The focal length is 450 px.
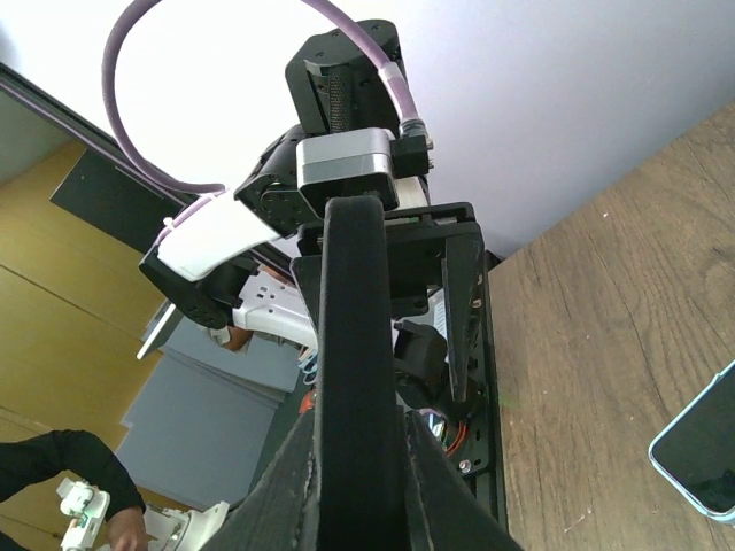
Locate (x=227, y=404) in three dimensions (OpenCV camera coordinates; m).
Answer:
(-1.105, 1.040, 3.595)

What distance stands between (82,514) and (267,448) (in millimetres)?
2843

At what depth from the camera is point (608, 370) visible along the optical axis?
46.3cm

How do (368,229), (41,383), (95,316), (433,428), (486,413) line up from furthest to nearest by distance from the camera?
(95,316)
(41,383)
(433,428)
(486,413)
(368,229)

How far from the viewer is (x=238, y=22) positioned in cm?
61.3

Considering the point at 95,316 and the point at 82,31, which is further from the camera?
the point at 95,316

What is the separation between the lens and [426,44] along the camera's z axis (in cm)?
61.0

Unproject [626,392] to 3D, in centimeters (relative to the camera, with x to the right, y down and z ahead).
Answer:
(25.5, 11.4, 43.3)

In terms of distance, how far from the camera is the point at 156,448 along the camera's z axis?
10.758 ft

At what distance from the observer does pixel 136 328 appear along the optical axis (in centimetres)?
352.2

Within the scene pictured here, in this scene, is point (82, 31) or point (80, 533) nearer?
point (82, 31)

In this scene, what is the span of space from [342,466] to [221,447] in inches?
150.47

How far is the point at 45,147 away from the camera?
358.5 cm

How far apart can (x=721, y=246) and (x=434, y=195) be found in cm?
41.5

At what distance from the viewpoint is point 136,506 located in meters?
0.95

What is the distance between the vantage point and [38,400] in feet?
10.21

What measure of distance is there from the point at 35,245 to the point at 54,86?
331.0 cm
